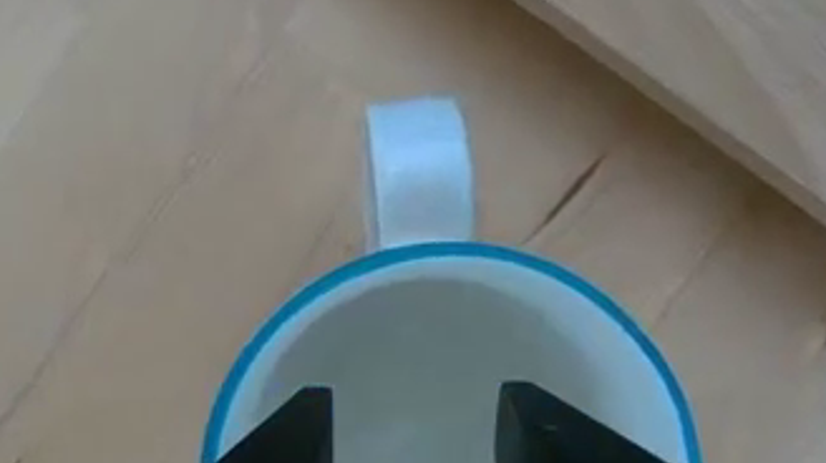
How far left/right must the TCP travel to sit in line with the white handle?
From here, 8 mm right.
what depth is the white mug at
137 mm or so.
how far forward along the approach axis is the white handle relative to the finger tips
44 mm forward.
